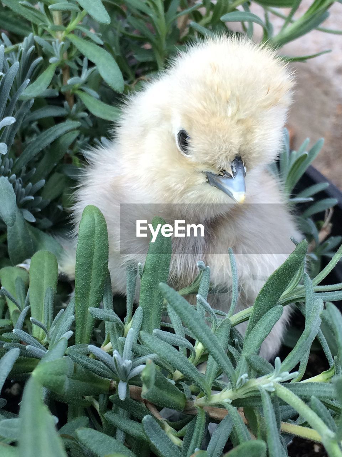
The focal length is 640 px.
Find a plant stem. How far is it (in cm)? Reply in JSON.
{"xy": [65, 66], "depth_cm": 19.9}
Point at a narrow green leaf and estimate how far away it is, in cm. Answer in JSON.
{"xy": [89, 269], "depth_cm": 14.9}
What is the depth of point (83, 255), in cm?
14.8
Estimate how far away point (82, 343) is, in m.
0.146
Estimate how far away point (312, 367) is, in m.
0.222
